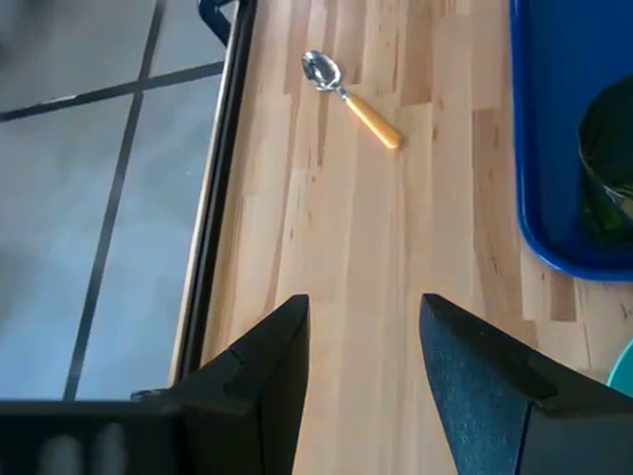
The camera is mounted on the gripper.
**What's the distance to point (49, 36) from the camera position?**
107.4 in or so.

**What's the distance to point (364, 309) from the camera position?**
18.1 in or so.

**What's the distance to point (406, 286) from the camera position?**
17.6 in or so.

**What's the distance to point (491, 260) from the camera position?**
16.5 in or so.

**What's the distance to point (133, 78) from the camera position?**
88.2 in or so.

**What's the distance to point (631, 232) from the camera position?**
12.7 in or so.

